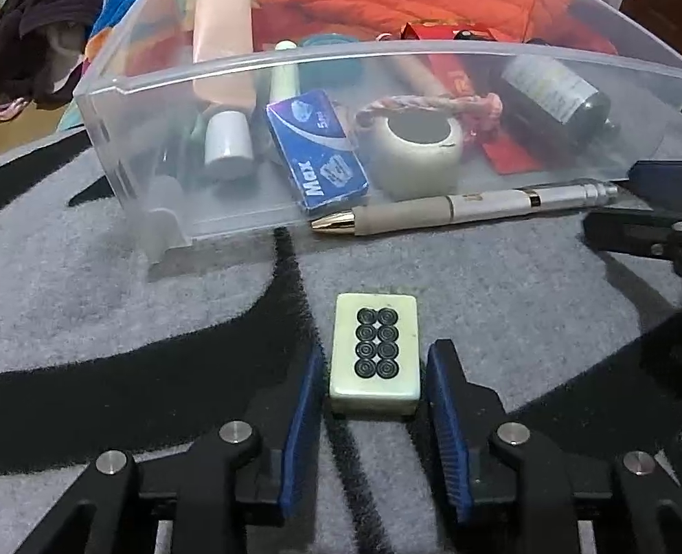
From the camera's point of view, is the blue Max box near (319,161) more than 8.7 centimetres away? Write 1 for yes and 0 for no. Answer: 1
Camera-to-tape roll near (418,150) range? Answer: 14.4 centimetres.
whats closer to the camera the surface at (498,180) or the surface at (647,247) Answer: The surface at (647,247).
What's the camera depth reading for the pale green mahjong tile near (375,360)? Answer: 11.6 centimetres.
